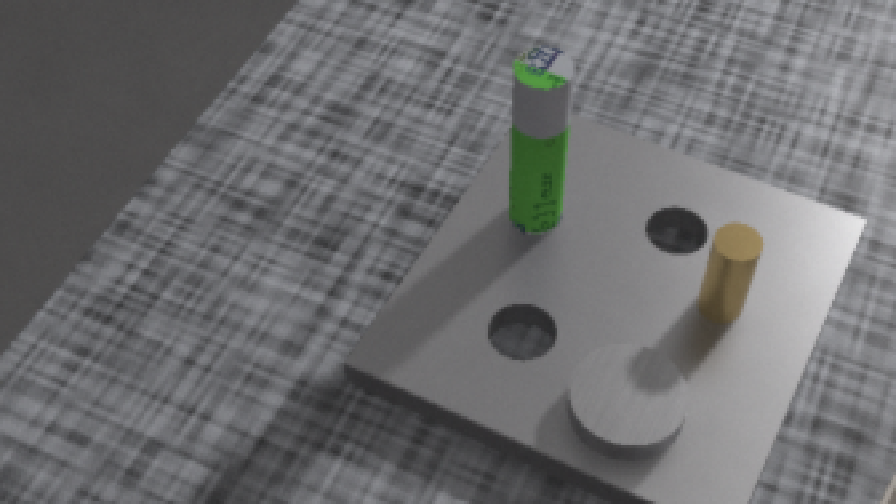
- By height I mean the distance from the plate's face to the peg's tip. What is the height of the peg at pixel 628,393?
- About 0.8 centimetres
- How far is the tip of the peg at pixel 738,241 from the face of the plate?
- About 3.0 centimetres
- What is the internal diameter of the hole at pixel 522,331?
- About 2.1 centimetres
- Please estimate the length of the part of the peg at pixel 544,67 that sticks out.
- About 6.2 centimetres
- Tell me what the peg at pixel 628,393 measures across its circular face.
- About 3.3 centimetres
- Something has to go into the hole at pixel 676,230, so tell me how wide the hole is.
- About 2.0 centimetres
